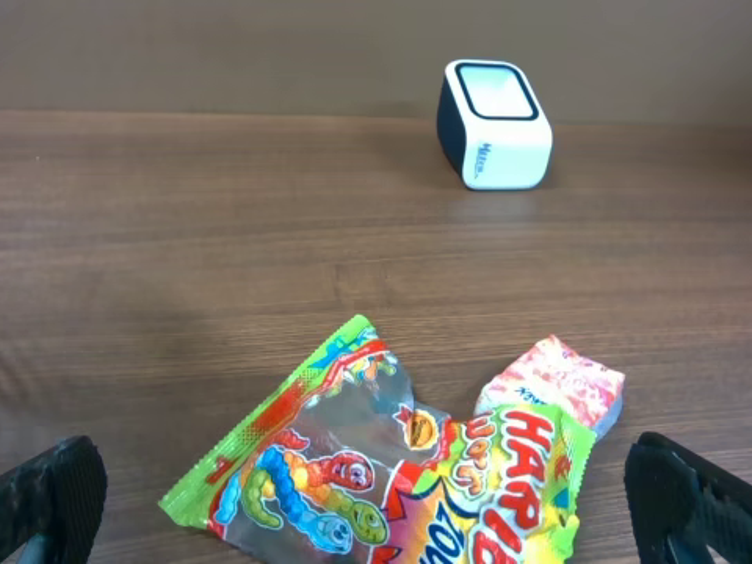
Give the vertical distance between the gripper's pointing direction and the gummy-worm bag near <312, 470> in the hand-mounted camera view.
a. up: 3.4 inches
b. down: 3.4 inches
b
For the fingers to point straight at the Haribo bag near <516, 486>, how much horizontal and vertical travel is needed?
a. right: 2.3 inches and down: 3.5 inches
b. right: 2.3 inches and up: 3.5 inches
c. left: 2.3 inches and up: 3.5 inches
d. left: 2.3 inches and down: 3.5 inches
a
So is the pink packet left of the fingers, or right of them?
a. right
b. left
a
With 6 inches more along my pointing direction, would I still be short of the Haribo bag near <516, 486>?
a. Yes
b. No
b
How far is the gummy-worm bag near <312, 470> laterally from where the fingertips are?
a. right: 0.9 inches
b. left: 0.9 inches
b
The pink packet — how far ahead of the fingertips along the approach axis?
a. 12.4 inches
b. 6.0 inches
b
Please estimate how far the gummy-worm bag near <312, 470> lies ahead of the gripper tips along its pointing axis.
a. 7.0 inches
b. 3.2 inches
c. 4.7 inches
b
